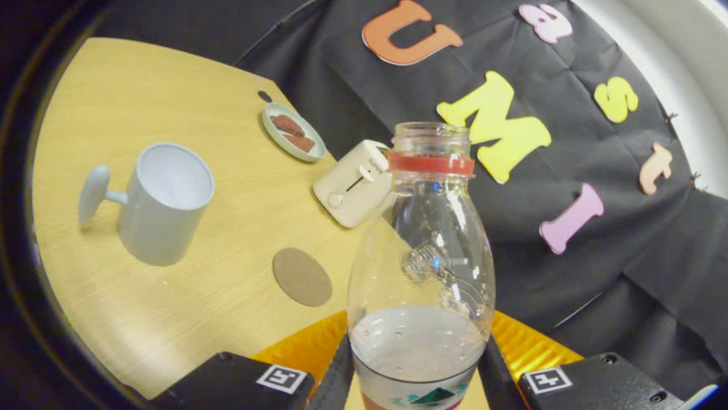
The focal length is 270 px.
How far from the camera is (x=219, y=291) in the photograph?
0.232 m

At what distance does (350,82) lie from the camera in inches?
31.30

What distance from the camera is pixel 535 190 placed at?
75.4 centimetres

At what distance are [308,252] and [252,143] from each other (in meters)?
0.289

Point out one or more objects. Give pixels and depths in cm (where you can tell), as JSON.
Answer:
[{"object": "round brown coaster", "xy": [301, 275], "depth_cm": 34.0}, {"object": "small plate", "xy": [294, 133], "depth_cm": 66.2}, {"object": "pale grey cup", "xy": [164, 202]}, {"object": "orange ribbed mat", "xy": [312, 349], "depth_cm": 9.8}, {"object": "wooden table", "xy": [157, 108]}, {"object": "cream toy toaster", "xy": [355, 183], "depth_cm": 46.8}]

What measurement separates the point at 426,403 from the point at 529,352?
0.175ft

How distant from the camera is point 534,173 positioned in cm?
74.9

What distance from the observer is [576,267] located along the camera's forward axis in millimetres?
764

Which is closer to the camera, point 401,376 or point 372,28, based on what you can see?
point 401,376

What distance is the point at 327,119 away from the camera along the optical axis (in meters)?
0.826

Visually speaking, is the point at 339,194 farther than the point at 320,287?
Yes

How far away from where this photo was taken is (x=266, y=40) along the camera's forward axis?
814mm

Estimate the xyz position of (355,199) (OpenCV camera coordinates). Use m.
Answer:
(-0.016, -0.011, 0.482)

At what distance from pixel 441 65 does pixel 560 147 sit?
0.521 metres

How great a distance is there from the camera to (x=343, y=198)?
482 millimetres

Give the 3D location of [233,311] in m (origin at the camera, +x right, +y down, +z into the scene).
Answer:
(-0.137, 0.118, 0.226)

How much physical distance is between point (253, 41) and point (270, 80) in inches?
9.89

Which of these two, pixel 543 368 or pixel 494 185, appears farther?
pixel 494 185
